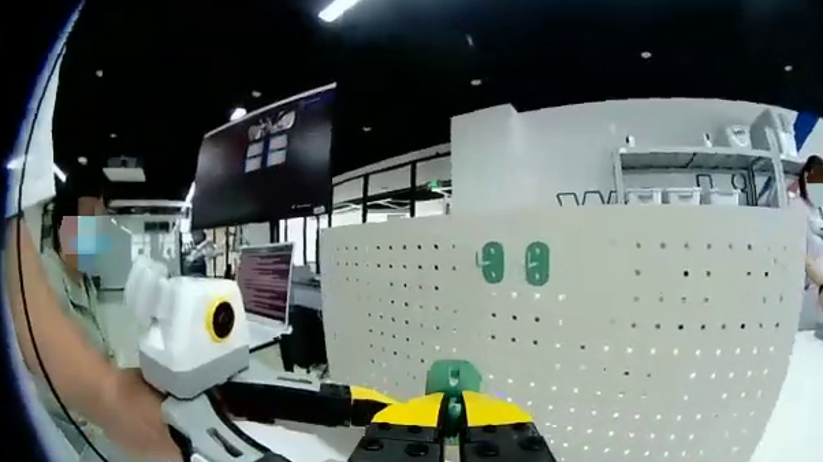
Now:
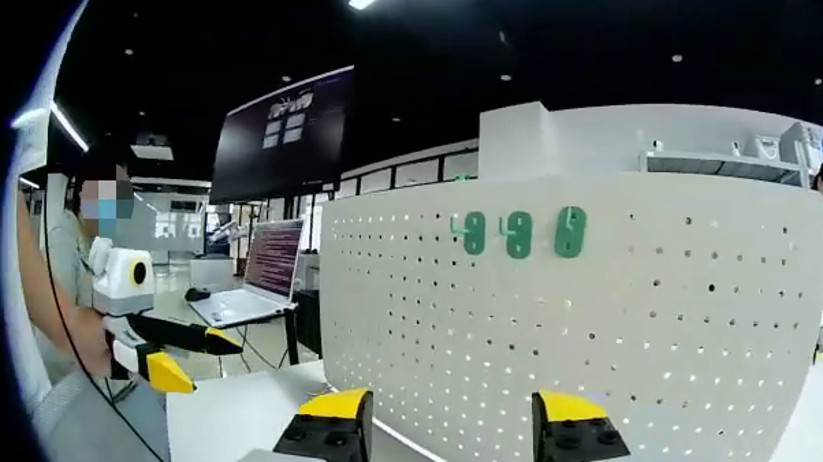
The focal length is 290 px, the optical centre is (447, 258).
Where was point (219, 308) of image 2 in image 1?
hidden
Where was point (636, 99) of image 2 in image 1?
[605, 97]
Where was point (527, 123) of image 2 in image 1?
[497, 126]
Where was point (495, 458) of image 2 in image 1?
hidden
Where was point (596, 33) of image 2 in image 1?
[566, 35]
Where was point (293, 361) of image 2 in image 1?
hidden
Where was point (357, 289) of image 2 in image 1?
[358, 313]
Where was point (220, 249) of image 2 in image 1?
[197, 269]
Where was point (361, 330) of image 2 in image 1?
[366, 351]
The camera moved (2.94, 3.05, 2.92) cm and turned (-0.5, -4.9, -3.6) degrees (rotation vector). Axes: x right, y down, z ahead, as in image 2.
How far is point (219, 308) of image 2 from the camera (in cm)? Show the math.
Match in image 1: hidden, so can't triangulate
Depth ≈ 59.6 cm
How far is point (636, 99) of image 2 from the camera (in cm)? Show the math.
Match in image 1: (605, 97)
Lens distortion: too large to triangulate
Depth ≈ 208.2 cm
